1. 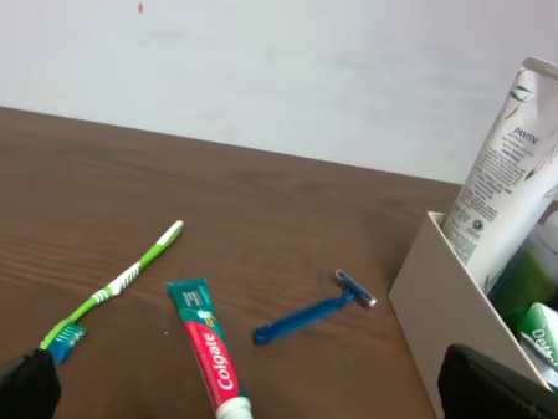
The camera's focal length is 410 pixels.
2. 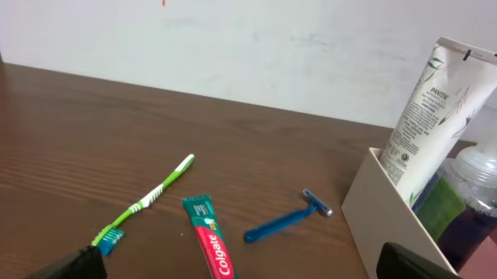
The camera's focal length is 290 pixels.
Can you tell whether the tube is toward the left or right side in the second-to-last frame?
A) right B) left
B
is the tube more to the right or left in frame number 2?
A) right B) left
A
